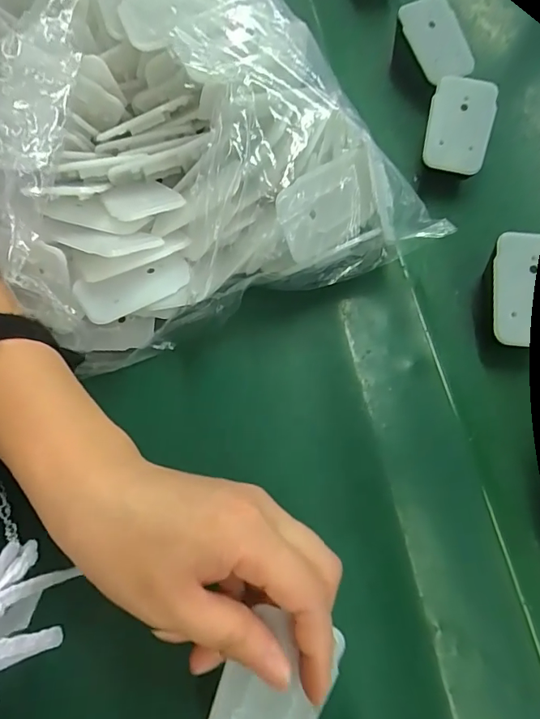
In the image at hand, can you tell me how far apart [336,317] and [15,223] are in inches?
7.57

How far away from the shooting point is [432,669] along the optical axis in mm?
231

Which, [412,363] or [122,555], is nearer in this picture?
[122,555]

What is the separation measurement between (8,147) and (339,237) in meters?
0.188

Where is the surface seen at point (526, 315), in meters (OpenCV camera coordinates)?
(0.152, -0.026, 0.275)

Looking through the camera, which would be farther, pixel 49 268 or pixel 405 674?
pixel 49 268

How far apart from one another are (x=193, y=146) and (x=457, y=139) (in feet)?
0.584

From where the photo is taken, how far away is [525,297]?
0.904 feet

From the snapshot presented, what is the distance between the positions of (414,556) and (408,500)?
0.096ft

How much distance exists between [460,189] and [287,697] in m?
0.319

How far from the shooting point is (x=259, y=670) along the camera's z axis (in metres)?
0.181

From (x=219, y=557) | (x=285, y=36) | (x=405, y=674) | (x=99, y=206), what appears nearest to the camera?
(x=219, y=557)

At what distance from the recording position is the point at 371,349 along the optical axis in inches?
11.44

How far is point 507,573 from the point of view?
252 millimetres

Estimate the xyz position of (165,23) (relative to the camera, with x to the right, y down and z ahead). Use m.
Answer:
(-0.060, -0.192, 0.265)

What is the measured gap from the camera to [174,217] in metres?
0.284

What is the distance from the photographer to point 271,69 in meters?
0.258

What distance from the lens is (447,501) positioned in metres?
0.264

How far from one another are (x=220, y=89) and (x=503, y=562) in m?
0.304

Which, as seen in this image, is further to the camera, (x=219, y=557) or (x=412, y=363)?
(x=412, y=363)

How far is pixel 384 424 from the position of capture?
0.278 metres

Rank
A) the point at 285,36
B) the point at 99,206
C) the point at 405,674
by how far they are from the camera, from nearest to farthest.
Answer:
the point at 405,674 → the point at 285,36 → the point at 99,206

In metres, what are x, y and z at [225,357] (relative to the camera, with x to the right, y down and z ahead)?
(-0.029, -0.001, 0.301)
